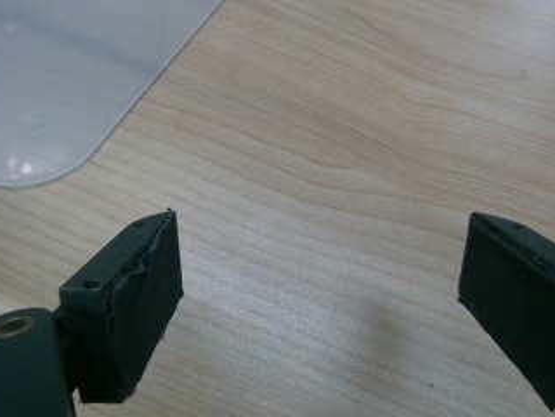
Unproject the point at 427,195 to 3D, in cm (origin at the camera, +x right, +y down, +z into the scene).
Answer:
(6.1, -0.5, 15.1)

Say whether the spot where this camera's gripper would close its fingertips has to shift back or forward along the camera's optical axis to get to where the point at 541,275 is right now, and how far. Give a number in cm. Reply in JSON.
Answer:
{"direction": "back", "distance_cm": 4.3}

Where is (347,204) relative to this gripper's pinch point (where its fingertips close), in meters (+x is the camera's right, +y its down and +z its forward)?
(0.016, -0.008, 0.035)

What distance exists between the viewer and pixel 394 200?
14.9 cm

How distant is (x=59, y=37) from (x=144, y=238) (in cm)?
14.6

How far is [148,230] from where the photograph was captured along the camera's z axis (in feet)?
0.273

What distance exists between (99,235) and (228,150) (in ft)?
0.189

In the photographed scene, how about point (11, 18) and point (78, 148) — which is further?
point (11, 18)

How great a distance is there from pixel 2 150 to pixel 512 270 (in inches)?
6.77

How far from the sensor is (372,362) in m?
0.122

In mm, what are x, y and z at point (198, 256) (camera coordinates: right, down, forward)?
(-28, 17, 134)

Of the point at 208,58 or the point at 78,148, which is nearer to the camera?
the point at 78,148

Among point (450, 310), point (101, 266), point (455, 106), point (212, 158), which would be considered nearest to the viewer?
point (101, 266)

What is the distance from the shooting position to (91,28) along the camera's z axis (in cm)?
17.7

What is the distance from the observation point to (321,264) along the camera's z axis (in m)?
0.135

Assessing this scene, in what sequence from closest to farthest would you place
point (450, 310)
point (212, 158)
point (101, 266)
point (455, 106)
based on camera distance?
point (101, 266)
point (450, 310)
point (212, 158)
point (455, 106)

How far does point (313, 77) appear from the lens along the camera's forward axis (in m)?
0.176

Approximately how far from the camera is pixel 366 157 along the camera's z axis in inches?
6.20

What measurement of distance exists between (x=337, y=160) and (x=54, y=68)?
0.422ft

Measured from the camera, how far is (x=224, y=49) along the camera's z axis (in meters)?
0.180

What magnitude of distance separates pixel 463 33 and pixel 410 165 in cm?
9.6

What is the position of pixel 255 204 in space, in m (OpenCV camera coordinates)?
(-0.008, -0.002, 0.144)

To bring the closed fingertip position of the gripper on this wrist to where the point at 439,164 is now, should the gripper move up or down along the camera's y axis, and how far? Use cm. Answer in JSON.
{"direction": "up", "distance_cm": 2.5}

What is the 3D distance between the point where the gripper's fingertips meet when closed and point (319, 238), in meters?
0.028

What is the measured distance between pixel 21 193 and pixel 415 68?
0.586ft

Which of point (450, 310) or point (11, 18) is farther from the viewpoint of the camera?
point (11, 18)

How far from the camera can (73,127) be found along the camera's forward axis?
0.502 feet
